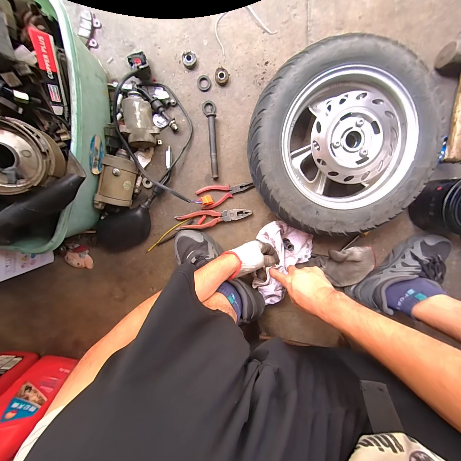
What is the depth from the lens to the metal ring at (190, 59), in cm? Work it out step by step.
Edge pixels: (189, 50), (189, 70)
Real size across the view ≈ 4.4 cm
Apparent size = 70 − 50 = 20 px
Focal length ≈ 200 px
Depth = focal length × real size ÷ apparent size = 200 × 4.4 ÷ 20 = 44.0 cm
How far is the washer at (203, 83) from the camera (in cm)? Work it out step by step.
Edge pixels: (204, 75), (204, 92)
Real size across the view ≈ 4.0 cm
Apparent size = 92 − 75 = 17 px
Depth = focal length × real size ÷ apparent size = 200 × 4.0 ÷ 17 = 47.1 cm
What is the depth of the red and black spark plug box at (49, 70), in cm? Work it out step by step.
Edge pixels: (34, 26), (62, 115)
Real size across the view ≈ 13.9 cm
Apparent size = √((62 − 34)² + (115 − 26)²) = 93 px
Depth = focal length × real size ÷ apparent size = 200 × 13.9 ÷ 93 = 29.9 cm
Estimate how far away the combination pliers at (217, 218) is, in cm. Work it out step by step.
Edge pixels: (178, 226), (252, 212)
Real size across the view ≈ 19.2 cm
Apparent size = √((252 − 178)² + (226 − 212)²) = 75 px
Depth = focal length × real size ÷ apparent size = 200 × 19.2 ÷ 75 = 51.2 cm
